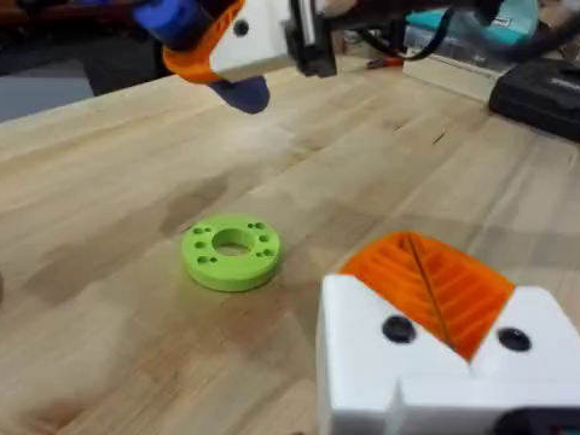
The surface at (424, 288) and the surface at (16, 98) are 218.1 cm apart.
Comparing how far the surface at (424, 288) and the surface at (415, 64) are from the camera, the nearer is the surface at (424, 288).
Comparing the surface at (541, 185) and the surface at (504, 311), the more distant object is the surface at (541, 185).
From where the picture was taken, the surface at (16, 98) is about 188.6 cm away.
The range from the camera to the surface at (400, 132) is 65.6 cm.
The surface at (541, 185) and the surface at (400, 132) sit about 20.5 cm from each other.
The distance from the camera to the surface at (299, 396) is 30.8 cm.
